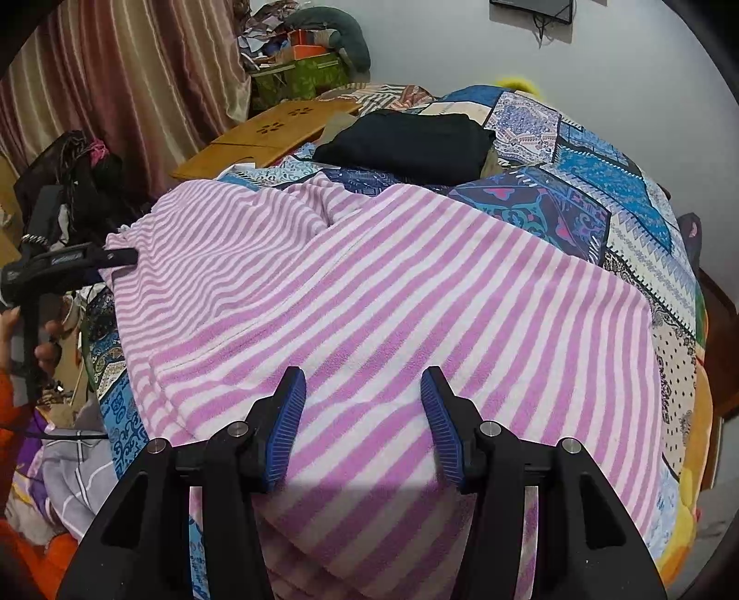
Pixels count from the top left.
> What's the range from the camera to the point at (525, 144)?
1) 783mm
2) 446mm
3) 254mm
2) 446mm
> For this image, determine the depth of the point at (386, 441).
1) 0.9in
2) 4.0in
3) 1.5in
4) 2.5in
2) 4.0in
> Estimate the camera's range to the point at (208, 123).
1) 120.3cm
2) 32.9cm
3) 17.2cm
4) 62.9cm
1) 120.3cm
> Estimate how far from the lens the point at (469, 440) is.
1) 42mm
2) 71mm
2) 71mm
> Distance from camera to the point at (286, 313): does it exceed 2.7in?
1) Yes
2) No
1) Yes
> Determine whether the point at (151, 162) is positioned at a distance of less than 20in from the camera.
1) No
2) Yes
1) No
